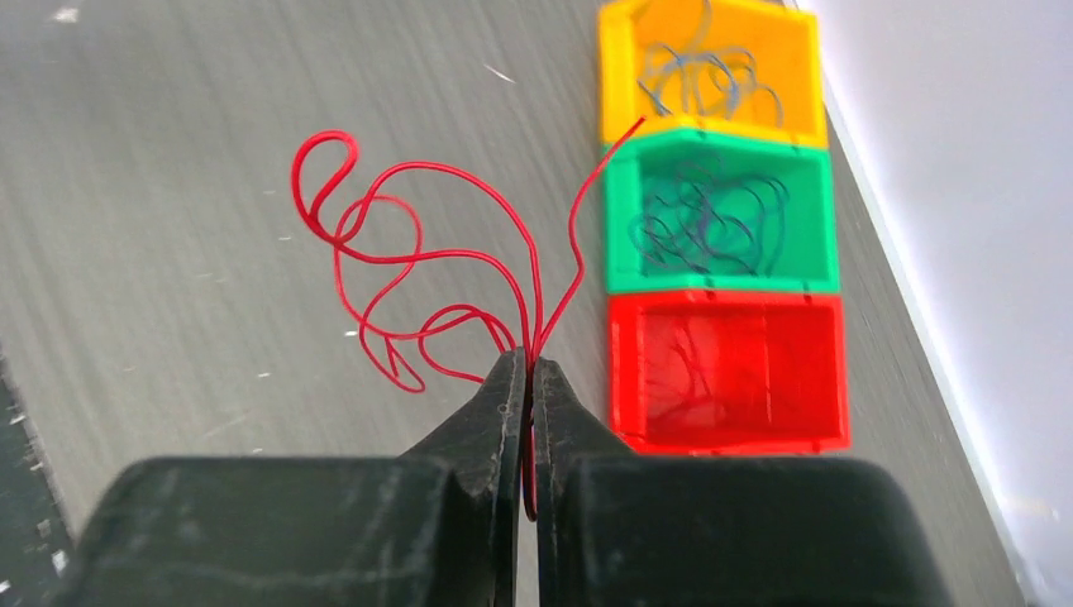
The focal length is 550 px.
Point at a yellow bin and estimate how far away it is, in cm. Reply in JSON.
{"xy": [750, 81], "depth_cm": 50.1}
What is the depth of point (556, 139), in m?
0.458
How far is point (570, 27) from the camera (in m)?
0.476
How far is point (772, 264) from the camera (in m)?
0.485
